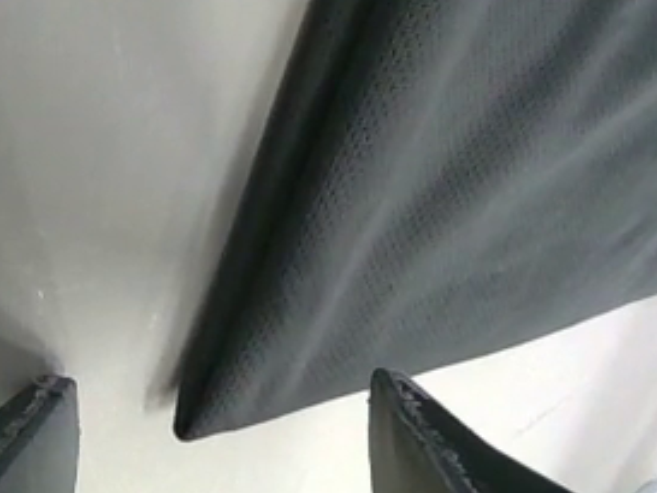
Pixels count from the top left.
- distance camera point <328, 292>
[1] 17 cm
[2] 30 cm
[3] 9 cm
- [1] 17 cm
- distance camera point <227, 32>
[1] 52 cm
[2] 106 cm
[3] 26 cm
[4] 13 cm
- [4] 13 cm
- distance camera point <400, 287>
[1] 10 cm
[2] 19 cm
- [2] 19 cm
- distance camera point <492, 272>
[1] 69 cm
[2] 38 cm
[3] 21 cm
- [3] 21 cm
- distance camera point <157, 474>
[1] 18 cm
[2] 10 cm
- [1] 18 cm
- distance camera point <458, 200>
[1] 18 cm
[2] 13 cm
[3] 9 cm
- [1] 18 cm
- Is point <253, 15> more than 30 cm from where the picture was taken?
[1] Yes
[2] No
- [2] No
- From point <328, 292>, how far is point <157, 474>?
[1] 11 cm
[2] 5 cm
[3] 2 cm
- [2] 5 cm
